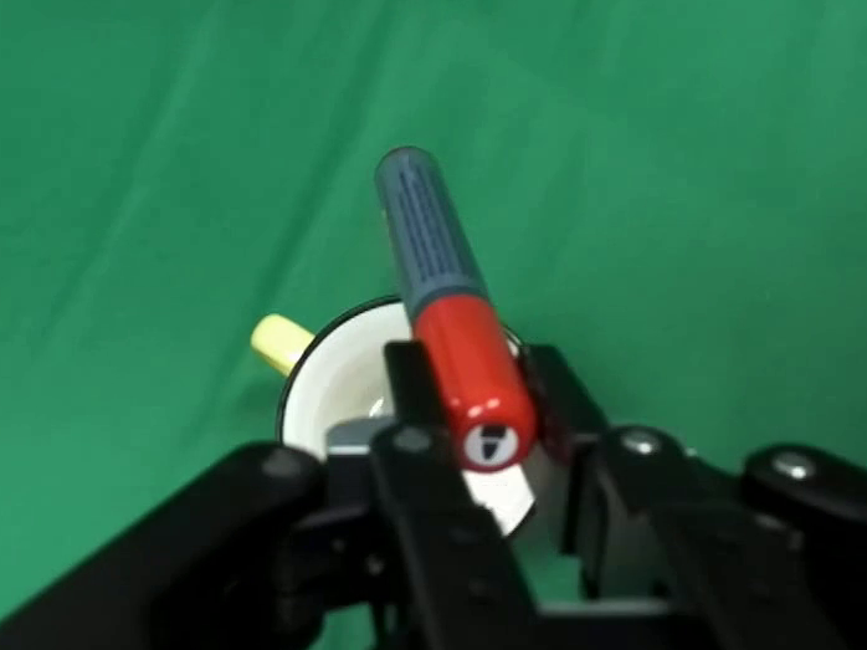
(1) Jaw opening for the red marker at (455,320)?
Solution: 1.5 cm
